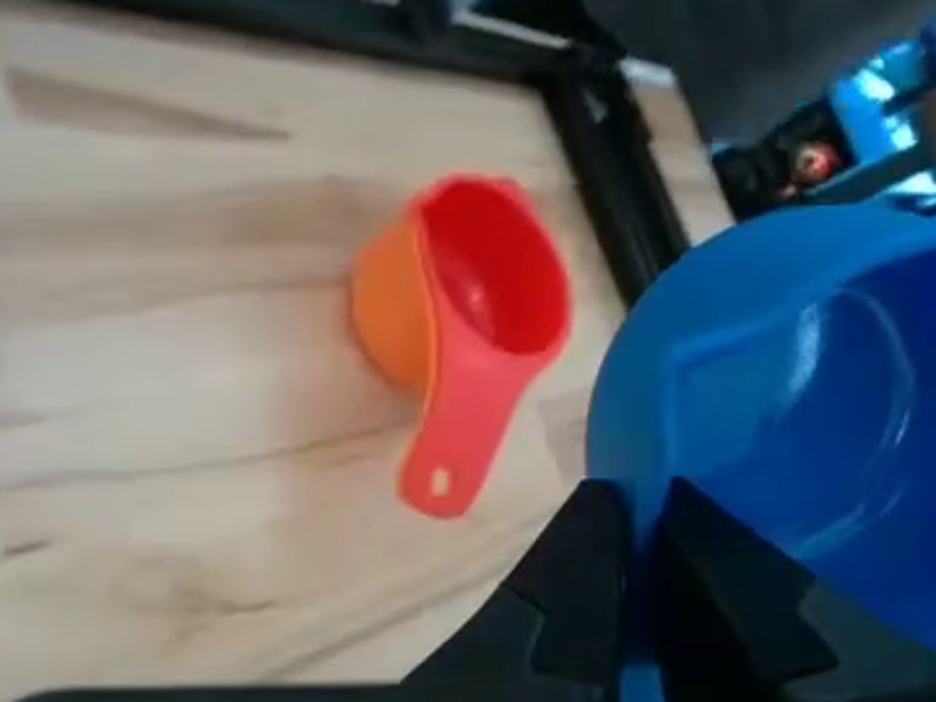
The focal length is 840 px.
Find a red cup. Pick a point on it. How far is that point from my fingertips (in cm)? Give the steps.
Where the fingertips would meet: pixel (631, 519), depth: about 11.0 cm
Red cup: pixel (490, 305), depth: about 37.9 cm
Forward = object depth - fingertip depth = 37.9 - 11.0 = 26.9 cm
Right of the fingertips: about -3.8 cm
Down from the fingertips: about -4.9 cm
Distance = sqrt(forward^2 + right^2 + down^2) = sqrt(26.9^2 + (-3.8)^2 + (-4.9)^2) = 27.6 cm
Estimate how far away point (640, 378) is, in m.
0.104
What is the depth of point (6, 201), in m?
0.258
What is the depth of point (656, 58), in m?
0.689
